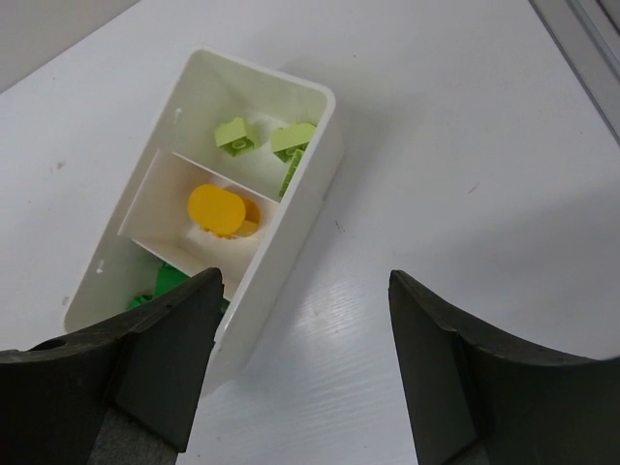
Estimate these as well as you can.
- 95mm of clearance, enough for the green lego located at <237, 138>?
- yep
- Please report the distance between the lens and the green lego located at <237, 138>. Roughly is fine.
- 353mm
